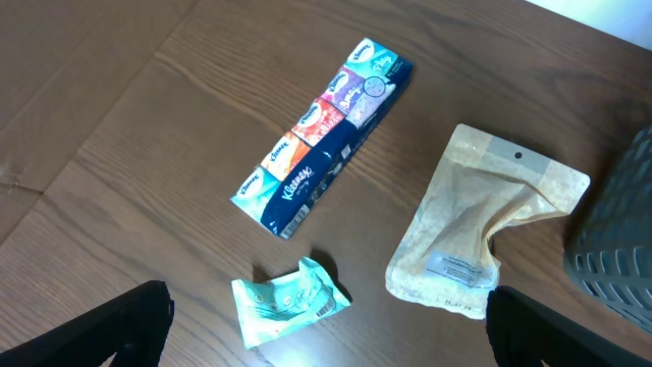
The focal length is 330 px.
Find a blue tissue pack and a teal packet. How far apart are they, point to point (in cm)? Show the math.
Blue tissue pack: at (277, 198), depth ≈ 37.5 cm
Teal packet: at (283, 304), depth ≈ 37.8 cm
Difference across the image ≈ 12.1 cm
Depth difference = 37.8 - 37.5 = 0.3 cm
Total distance = √(difference across the image² + depth difference²) = √(12.1² + 0.3²) = 12.1 cm
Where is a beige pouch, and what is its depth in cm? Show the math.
Location: (499, 188)
Opposite edges: (447, 309), (525, 148)
Size in the image = √((525 - 447)² + (309 - 148)²) = 179 px
Physical size ≈ 20.5 cm
Depth = focal length · physical size / size in the image = 330 · 20.5 / 179 = 37.8 cm
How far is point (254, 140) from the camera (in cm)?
46.1
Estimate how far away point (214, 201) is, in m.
0.445
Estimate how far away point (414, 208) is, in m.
0.417
